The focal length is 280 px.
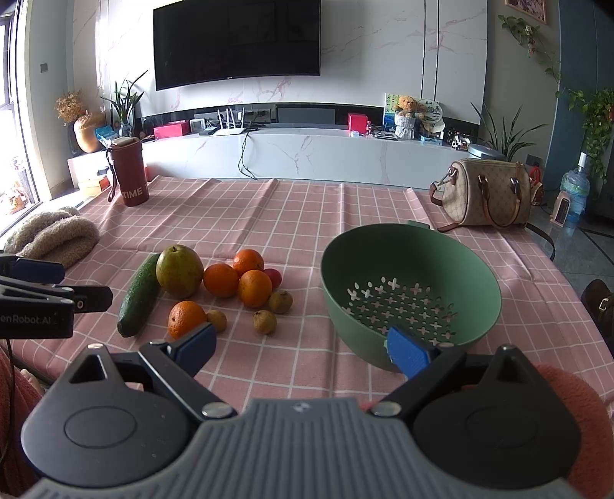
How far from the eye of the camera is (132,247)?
43.4 cm

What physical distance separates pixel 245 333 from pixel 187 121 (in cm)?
201.2

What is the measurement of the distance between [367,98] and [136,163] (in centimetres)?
159.0

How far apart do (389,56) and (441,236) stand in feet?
5.703

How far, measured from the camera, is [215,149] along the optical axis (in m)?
1.704

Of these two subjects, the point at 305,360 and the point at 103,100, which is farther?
the point at 103,100

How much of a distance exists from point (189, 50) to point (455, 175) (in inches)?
73.52

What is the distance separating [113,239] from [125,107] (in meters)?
1.913

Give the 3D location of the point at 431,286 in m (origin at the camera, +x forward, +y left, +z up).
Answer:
(0.340, -0.163, -0.036)

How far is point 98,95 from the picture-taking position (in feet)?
5.354

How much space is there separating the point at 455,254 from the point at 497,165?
32.0cm

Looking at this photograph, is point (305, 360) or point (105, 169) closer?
point (305, 360)

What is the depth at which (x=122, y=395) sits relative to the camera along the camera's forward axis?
0.053 meters

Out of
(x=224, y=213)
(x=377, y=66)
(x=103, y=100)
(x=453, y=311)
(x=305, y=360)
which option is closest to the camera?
(x=305, y=360)

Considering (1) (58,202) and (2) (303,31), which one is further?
(1) (58,202)

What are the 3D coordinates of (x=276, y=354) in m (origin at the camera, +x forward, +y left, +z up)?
(0.278, 0.027, -0.096)

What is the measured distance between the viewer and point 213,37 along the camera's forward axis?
1.382 m

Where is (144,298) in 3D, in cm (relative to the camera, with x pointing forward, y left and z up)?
(30.5, 19.0, -4.8)

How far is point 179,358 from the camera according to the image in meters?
0.091

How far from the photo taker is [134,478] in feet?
0.104

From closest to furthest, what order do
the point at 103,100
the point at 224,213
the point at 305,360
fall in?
the point at 305,360 → the point at 224,213 → the point at 103,100

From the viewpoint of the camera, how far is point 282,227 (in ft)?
1.597

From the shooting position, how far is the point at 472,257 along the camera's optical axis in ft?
0.945
